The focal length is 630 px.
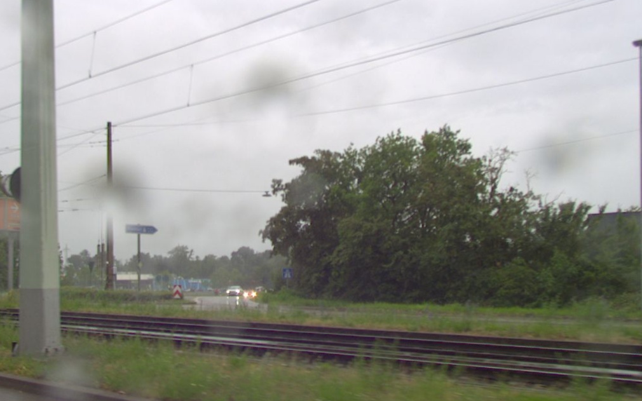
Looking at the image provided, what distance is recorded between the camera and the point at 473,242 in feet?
120

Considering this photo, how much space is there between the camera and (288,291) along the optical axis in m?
59.5

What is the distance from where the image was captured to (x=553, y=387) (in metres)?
8.61

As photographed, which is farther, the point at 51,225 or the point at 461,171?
the point at 461,171

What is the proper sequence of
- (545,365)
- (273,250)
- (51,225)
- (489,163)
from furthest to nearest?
(273,250) → (489,163) → (545,365) → (51,225)

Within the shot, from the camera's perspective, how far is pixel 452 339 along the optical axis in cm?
1315

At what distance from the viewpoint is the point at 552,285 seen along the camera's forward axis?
34069 mm

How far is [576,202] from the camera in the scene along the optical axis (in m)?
38.8

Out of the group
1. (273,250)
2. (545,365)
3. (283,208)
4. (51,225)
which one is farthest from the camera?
(273,250)

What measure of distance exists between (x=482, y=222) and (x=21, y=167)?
31.0m

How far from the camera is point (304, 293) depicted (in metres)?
51.0

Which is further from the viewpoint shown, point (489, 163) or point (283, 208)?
point (283, 208)

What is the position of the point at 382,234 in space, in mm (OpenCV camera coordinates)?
(3745, 2096, 40887)

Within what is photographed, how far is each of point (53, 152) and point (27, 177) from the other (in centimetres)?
51

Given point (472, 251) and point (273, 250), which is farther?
point (273, 250)

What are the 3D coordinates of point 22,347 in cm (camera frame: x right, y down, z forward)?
(-495, 237, 982)

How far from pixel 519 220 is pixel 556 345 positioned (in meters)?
30.3

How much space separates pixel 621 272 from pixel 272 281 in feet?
107

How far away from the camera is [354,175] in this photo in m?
48.6

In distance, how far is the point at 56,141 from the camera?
896 centimetres

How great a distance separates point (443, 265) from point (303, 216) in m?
13.9

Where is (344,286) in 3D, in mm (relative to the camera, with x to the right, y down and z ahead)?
(1583, 5821, 44287)

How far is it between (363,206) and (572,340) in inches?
1208
